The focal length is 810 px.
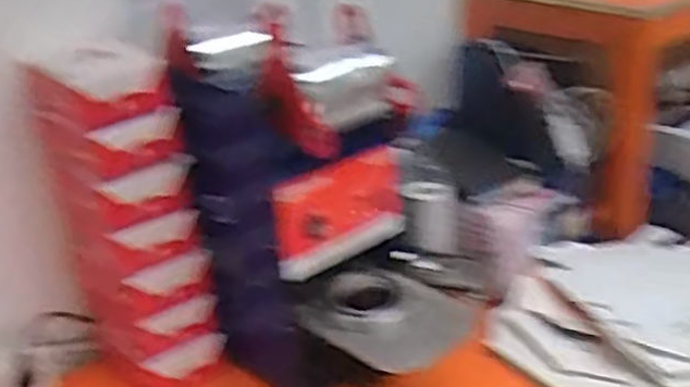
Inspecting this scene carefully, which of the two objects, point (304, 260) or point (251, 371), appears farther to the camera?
point (251, 371)

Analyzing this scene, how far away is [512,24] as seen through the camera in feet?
5.136

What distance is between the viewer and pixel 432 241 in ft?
4.258

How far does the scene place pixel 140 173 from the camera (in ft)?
3.516

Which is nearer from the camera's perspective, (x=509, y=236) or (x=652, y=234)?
(x=509, y=236)

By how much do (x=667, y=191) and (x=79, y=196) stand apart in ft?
3.641

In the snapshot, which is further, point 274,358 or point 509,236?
point 509,236

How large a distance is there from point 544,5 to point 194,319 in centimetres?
85.3

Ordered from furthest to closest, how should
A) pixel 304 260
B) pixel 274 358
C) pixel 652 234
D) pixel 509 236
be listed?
pixel 652 234 → pixel 509 236 → pixel 274 358 → pixel 304 260

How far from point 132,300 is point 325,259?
0.910 ft

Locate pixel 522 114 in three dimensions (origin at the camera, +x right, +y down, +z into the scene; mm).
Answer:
(320, -142, 1444)

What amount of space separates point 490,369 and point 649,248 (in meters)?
0.451

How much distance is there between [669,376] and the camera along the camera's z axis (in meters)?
1.061

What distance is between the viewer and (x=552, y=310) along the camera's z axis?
1232 mm

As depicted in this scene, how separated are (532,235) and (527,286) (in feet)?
0.286

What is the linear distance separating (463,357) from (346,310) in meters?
0.207

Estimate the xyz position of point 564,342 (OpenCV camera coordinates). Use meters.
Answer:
(0.324, 0.221, 1.173)

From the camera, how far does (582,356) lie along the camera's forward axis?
114.4cm

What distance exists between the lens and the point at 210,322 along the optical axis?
1.173m

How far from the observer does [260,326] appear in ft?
3.700

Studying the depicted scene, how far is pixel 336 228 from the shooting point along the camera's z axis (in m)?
1.045

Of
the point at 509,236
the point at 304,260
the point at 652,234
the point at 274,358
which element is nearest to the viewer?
the point at 304,260

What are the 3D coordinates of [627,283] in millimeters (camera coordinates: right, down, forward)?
(455, 144, 1273)
